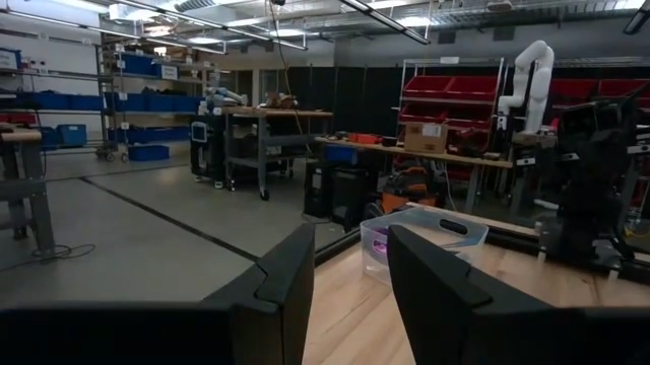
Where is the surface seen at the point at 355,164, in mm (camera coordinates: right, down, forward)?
(296, -214, 3396)

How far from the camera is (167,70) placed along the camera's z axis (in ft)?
17.188

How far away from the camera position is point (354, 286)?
1.641ft

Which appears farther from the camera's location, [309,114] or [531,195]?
[309,114]

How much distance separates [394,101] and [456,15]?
135.8 centimetres

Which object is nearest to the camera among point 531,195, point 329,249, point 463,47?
point 329,249

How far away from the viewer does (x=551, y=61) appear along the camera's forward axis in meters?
2.145

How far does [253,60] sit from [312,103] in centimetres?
137.5

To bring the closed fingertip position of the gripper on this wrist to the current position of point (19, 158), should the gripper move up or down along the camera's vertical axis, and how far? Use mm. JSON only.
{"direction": "up", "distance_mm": 181}

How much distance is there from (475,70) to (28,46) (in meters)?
5.680

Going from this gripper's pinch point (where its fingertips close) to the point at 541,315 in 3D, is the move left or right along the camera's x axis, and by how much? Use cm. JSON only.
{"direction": "right", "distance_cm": 1.8}

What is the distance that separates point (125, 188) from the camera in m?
3.784

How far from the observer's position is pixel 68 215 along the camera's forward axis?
2869 millimetres

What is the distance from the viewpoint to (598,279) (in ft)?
1.872

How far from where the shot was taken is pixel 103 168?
4585mm

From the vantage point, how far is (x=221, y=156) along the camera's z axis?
4155 mm

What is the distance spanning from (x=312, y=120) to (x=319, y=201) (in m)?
1.506

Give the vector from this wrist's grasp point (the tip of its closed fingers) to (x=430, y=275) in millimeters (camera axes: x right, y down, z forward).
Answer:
(13, 1, -36)

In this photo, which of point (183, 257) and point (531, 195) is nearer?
point (183, 257)

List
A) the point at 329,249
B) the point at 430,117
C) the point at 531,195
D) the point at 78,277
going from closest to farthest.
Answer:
the point at 329,249, the point at 78,277, the point at 531,195, the point at 430,117

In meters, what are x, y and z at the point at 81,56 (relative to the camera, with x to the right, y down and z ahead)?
(-3.547, -1.871, 4.695)

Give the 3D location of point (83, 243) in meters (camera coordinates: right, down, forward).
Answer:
(-1.768, 0.424, 2.362)

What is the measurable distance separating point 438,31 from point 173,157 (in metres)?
4.662

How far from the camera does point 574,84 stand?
11.176 feet

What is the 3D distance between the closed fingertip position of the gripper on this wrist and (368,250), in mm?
429

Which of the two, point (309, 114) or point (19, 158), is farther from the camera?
point (309, 114)

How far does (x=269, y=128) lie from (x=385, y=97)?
5.705 ft
